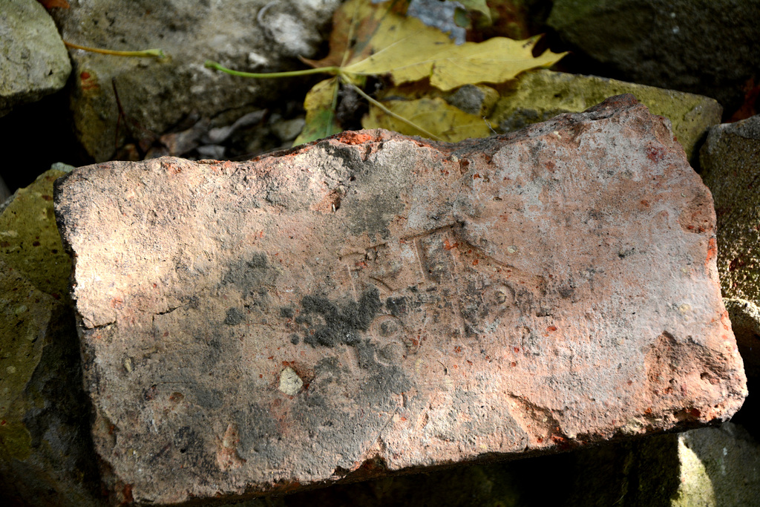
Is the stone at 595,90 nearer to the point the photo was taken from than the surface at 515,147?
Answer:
nope
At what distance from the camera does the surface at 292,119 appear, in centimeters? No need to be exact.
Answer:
37
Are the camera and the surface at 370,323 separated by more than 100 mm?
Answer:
yep
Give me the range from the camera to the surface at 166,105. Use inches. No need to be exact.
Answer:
14
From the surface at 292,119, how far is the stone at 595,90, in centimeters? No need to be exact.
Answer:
14
